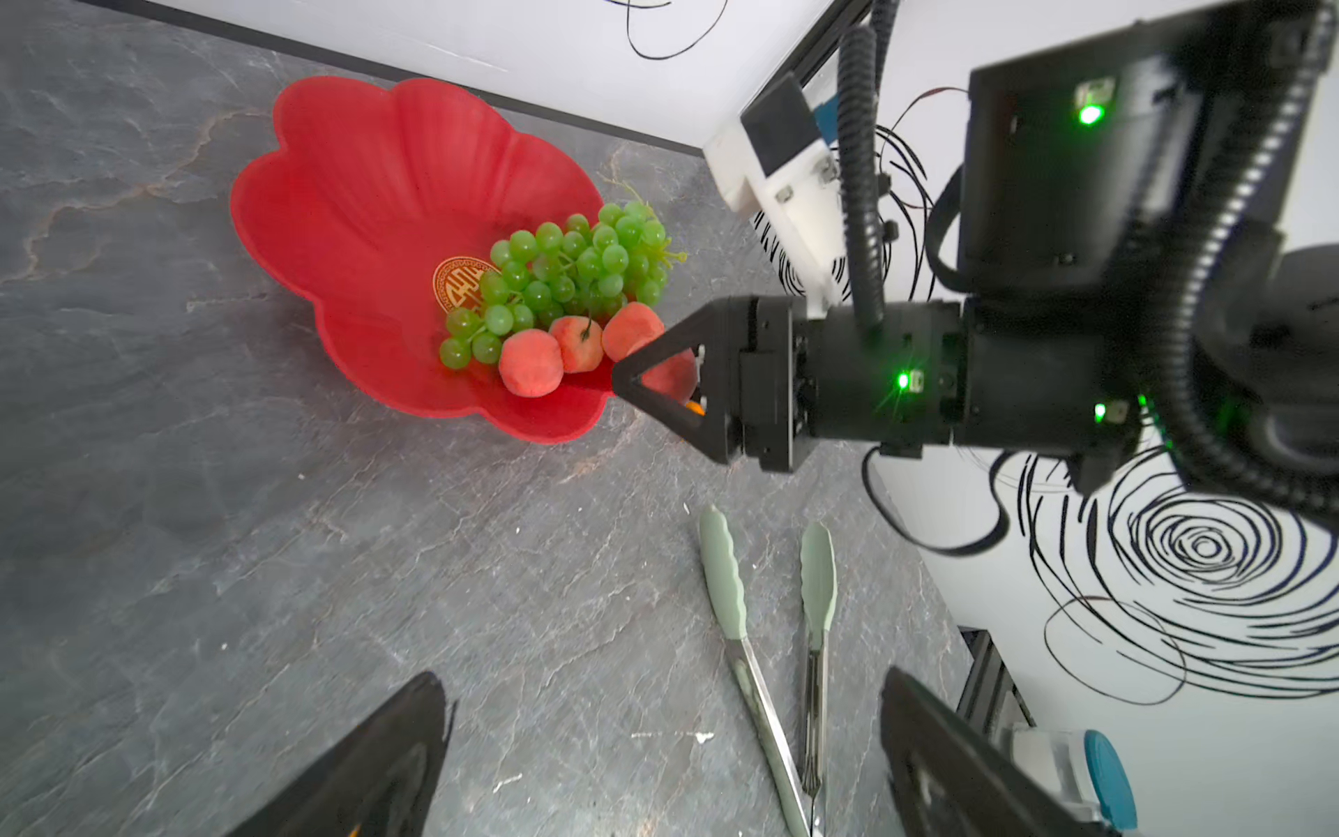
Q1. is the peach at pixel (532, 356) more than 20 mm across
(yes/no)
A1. Yes.

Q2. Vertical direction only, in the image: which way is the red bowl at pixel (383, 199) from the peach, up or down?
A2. Up.

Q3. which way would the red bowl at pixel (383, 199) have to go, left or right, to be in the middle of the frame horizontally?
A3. Right.

